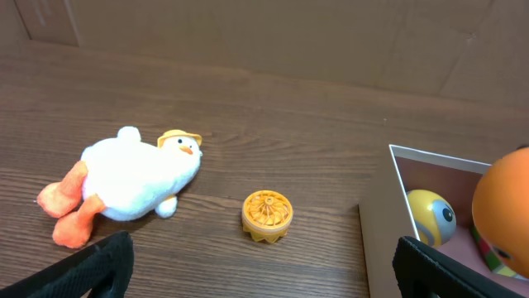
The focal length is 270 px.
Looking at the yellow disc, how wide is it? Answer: Roughly 5.0 cm.
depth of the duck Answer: Looks like 23.6 cm.
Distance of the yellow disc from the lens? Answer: Roughly 27.5 cm from the viewpoint.
